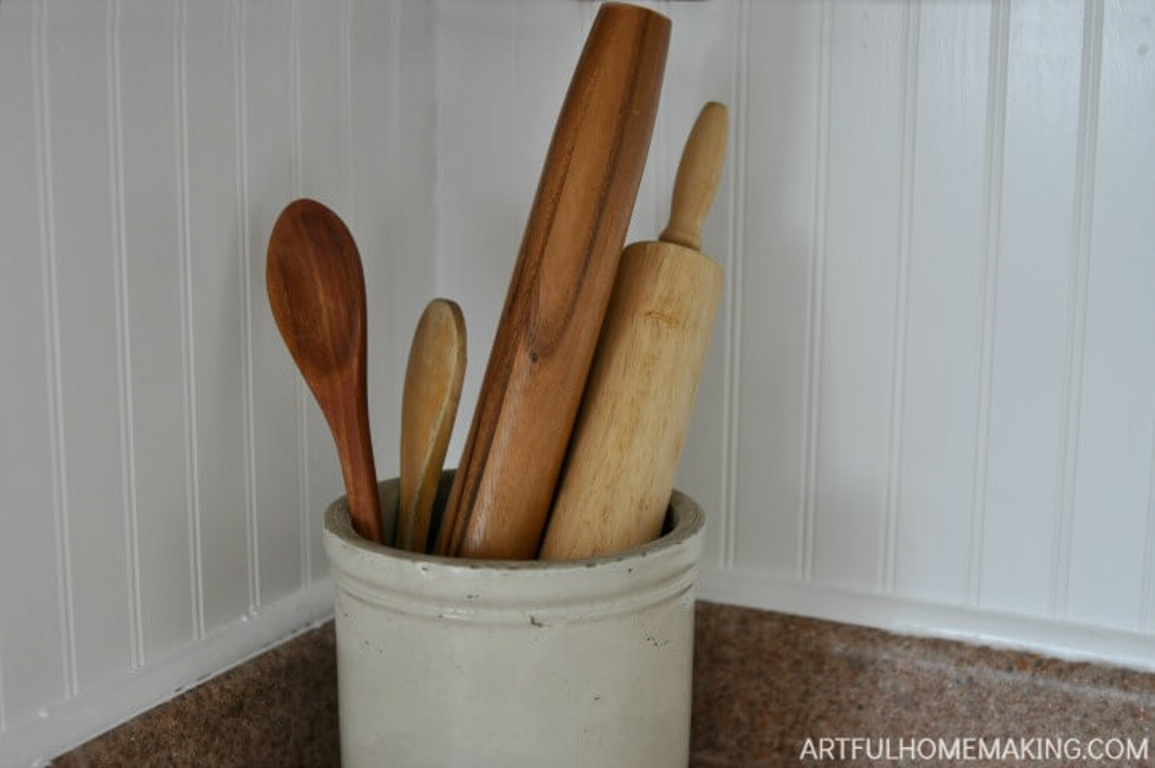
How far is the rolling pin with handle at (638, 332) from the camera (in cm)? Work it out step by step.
Opposite edges: (722, 101), (595, 559)
Actual span across the view ~ 20.2 cm
Span in the image = sqrt((722 - 595)**2 + (559 - 101)**2) = 475 px
Focal length ~ 1100 px
Distance = focal length * actual span / span in the image = 1100 * 20.2 / 475 = 46.8 cm
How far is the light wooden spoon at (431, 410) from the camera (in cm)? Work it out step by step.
Opposite edges: (447, 298), (406, 550)
Actual span across the view ~ 11.4 cm
Span in the image = sqrt((447 - 406)**2 + (550 - 298)**2) = 255 px
Distance = focal length * actual span / span in the image = 1100 * 11.4 / 255 = 49.2 cm
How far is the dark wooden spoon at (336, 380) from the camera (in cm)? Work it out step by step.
Opposite edges: (319, 201), (356, 531)
Actual span across the view ~ 14.4 cm
Span in the image = sqrt((356 - 319)**2 + (531 - 201)**2) = 332 px
Distance = focal length * actual span / span in the image = 1100 * 14.4 / 332 = 47.7 cm
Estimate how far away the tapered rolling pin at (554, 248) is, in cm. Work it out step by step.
Opposite edges: (641, 7), (484, 558)
Actual span across the view ~ 23.8 cm
Span in the image = sqrt((641 - 484)**2 + (558 - 7)**2) = 573 px
Distance = focal length * actual span / span in the image = 1100 * 23.8 / 573 = 45.7 cm
